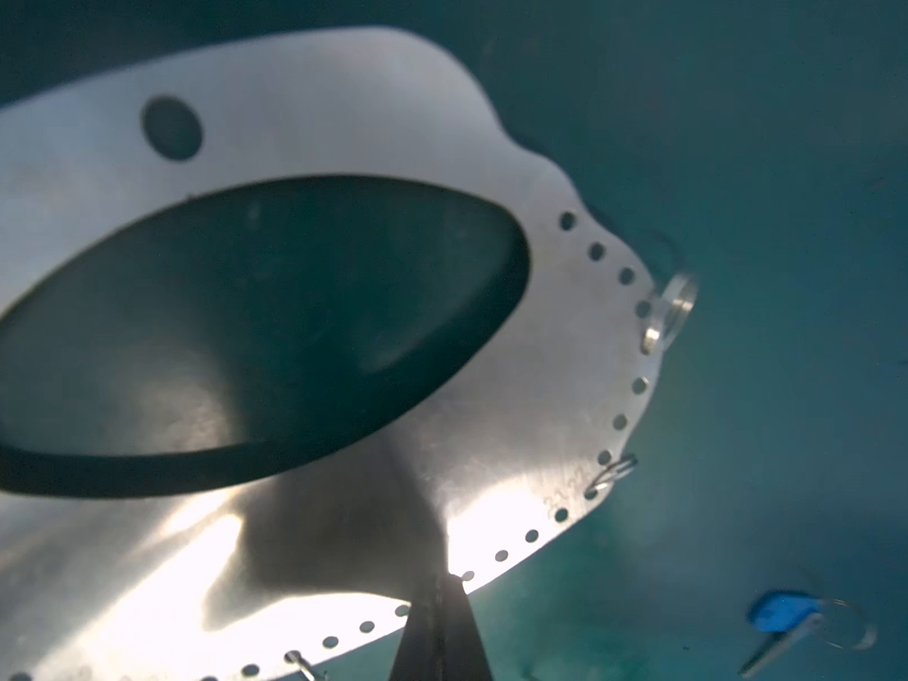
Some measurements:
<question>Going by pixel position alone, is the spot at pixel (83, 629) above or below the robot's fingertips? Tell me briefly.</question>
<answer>The spot at pixel (83, 629) appears below the robot's fingertips in the camera image.</answer>
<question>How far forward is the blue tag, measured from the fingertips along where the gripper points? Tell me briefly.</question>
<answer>Around 6.2 cm to go.</answer>
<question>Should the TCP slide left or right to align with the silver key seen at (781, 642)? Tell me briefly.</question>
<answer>Looks like right.</answer>
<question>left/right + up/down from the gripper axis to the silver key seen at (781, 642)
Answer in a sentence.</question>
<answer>Move the gripper 19.6 cm to the right and 12.9 cm down.</answer>
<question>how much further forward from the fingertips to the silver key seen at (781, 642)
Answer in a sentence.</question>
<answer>That'd be 6.5 cm.</answer>
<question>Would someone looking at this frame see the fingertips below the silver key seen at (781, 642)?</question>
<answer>No.</answer>
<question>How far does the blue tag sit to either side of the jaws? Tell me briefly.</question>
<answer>18.0 cm to the right, approximately.</answer>
